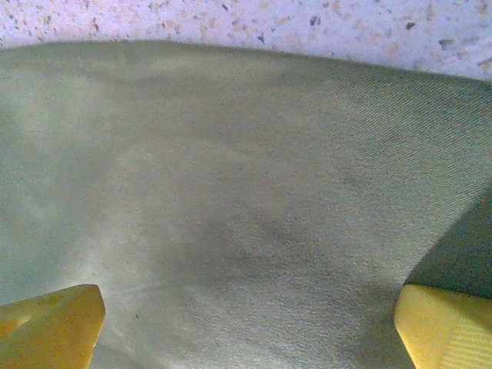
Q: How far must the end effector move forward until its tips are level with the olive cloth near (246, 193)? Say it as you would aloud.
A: three centimetres
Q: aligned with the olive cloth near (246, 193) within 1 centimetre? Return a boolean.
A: false
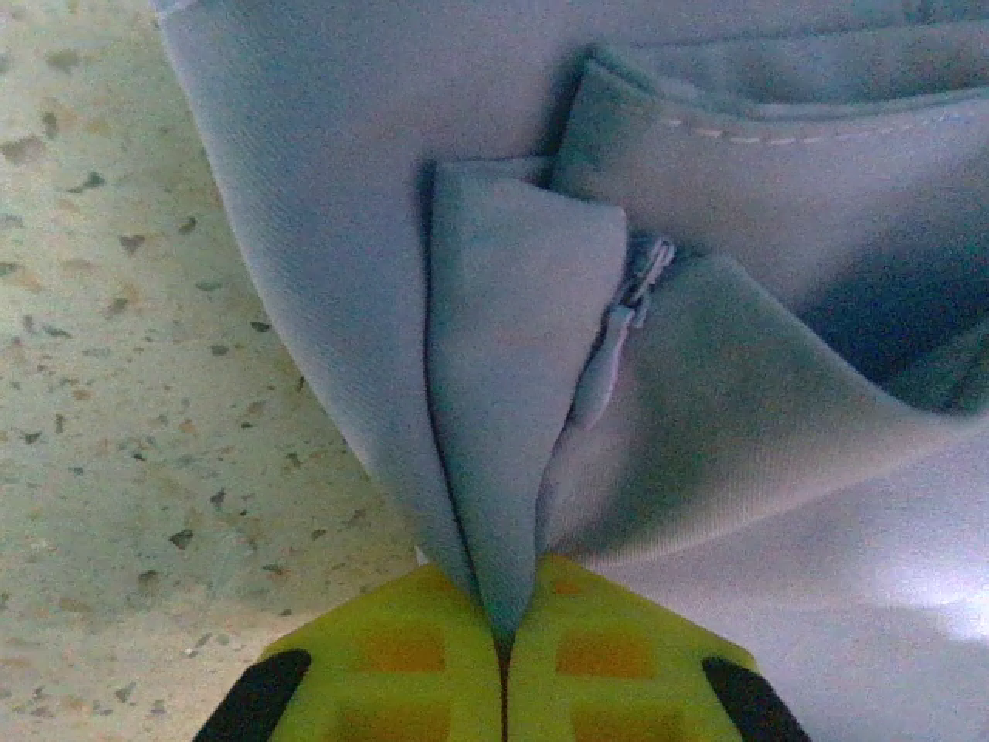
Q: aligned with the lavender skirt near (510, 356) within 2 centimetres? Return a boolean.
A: false
